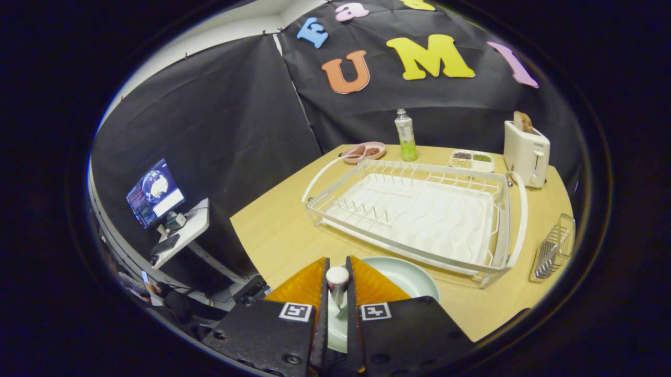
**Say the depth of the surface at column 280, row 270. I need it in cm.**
28.0 cm

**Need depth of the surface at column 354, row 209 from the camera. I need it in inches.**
15.7 in

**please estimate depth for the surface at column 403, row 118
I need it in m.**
0.485 m

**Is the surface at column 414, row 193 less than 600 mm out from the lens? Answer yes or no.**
Yes

